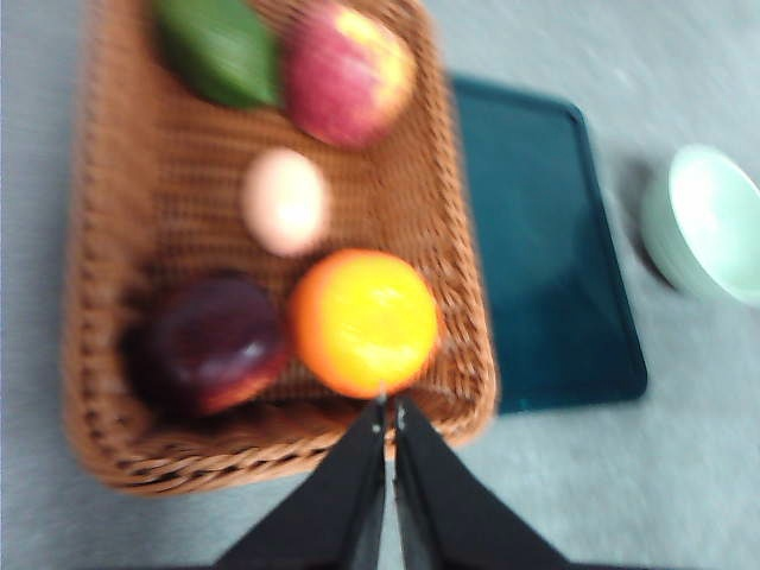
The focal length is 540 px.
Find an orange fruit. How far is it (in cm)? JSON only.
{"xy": [362, 308], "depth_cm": 25.9}
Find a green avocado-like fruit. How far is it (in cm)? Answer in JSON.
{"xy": [217, 44], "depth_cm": 28.7}
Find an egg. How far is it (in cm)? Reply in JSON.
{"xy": [286, 195], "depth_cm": 28.5}
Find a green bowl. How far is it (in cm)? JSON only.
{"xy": [701, 208], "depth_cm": 53.9}
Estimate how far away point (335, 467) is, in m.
0.092
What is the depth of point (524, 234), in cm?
41.7
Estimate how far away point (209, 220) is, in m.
0.304
